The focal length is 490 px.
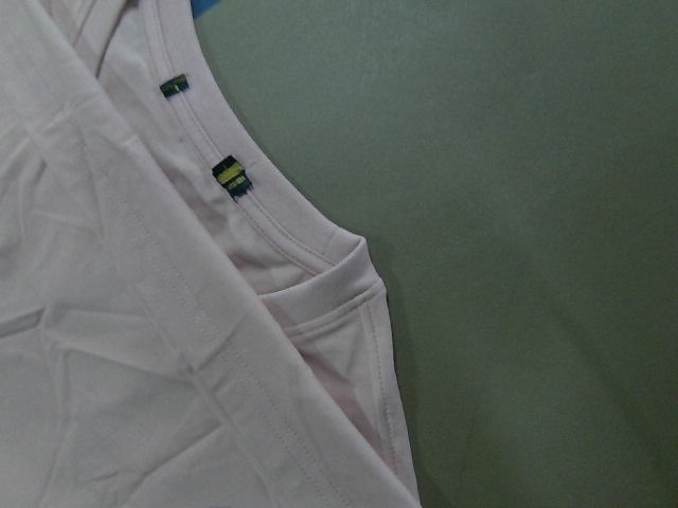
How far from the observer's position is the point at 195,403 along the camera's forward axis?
0.701 ft

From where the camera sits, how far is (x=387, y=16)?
0.21 meters

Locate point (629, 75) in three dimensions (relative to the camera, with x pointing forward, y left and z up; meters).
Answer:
(0.198, -0.117, 0.072)

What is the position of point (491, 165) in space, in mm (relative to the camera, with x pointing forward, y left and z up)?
(204, -63, 36)

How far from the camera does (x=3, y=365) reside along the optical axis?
22.5 centimetres

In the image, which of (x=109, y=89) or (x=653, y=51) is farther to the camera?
(x=109, y=89)

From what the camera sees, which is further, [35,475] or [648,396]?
[35,475]

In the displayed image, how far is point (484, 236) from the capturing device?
0.20 meters

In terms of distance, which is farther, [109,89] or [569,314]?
[109,89]

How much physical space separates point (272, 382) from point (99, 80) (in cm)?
16.0

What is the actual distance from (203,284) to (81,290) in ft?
0.19

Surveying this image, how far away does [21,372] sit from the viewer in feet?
0.73

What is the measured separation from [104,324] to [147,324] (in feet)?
0.07

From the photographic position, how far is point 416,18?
21.0 cm

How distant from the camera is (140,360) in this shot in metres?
0.22

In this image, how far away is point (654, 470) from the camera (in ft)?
0.62

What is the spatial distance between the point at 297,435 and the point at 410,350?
60 millimetres

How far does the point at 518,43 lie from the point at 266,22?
110 millimetres

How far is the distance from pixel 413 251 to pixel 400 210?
0.72 inches

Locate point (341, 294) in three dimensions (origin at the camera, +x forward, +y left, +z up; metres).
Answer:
(0.206, -0.001, -0.018)

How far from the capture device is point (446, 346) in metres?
0.20
